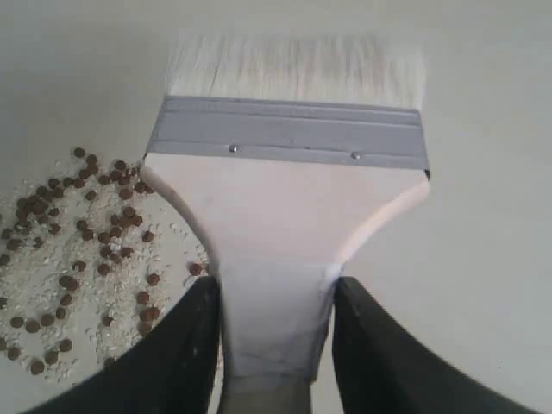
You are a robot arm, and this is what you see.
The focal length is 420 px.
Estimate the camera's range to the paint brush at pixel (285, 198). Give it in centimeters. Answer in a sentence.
The camera is 11.3 cm from the paint brush at pixel (285, 198).
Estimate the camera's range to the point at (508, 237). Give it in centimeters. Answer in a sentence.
The camera is 26.6 cm from the point at (508, 237).
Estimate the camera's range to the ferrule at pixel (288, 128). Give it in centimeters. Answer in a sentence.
The camera is 12.2 cm from the ferrule at pixel (288, 128).
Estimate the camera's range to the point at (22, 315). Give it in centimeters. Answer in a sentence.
The camera is 29.3 cm from the point at (22, 315).
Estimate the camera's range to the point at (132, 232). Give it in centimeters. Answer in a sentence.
The camera is 30.3 cm from the point at (132, 232).
